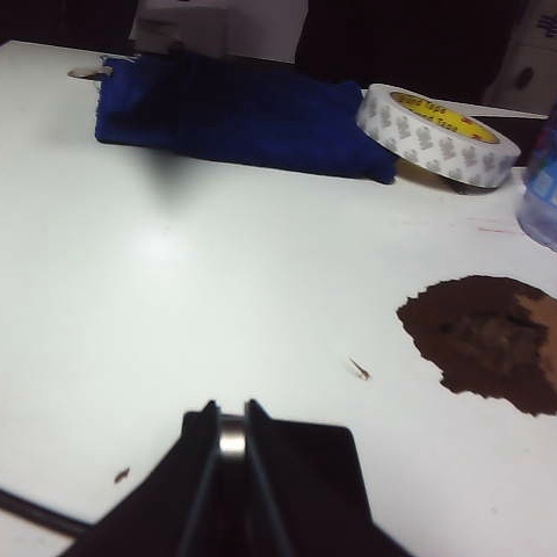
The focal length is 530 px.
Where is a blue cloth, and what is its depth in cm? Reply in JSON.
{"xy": [190, 105], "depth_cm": 37.5}
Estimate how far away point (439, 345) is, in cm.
22.6
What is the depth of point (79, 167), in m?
0.301
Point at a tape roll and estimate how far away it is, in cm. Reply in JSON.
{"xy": [446, 142], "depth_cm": 33.4}
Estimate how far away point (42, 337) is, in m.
0.190
